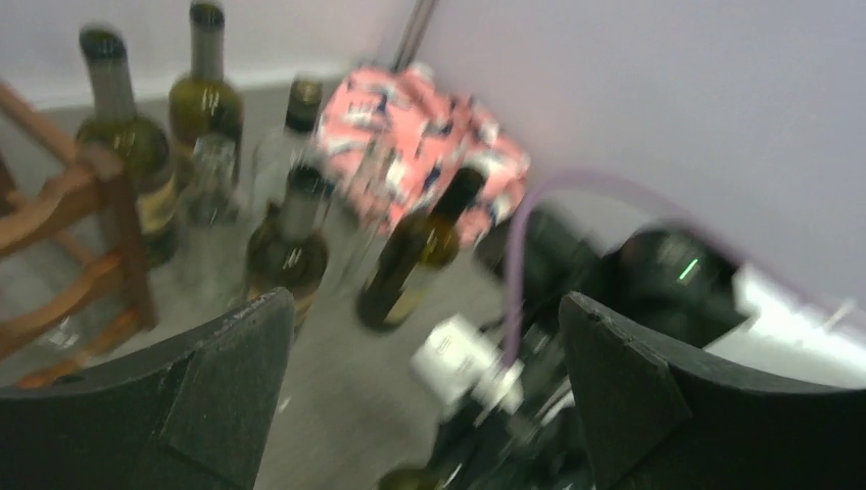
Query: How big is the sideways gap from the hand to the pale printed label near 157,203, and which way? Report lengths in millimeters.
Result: left by 278 millimeters
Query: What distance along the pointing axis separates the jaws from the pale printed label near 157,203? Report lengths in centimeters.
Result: 23.9 centimeters
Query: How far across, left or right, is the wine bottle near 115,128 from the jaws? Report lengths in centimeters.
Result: left by 27.0 centimeters
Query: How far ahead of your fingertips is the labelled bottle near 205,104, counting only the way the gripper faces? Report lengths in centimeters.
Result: 31.7 centimeters
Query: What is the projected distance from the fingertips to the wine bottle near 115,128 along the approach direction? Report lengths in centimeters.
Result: 23.8 centimeters
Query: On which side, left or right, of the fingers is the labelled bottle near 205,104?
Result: left
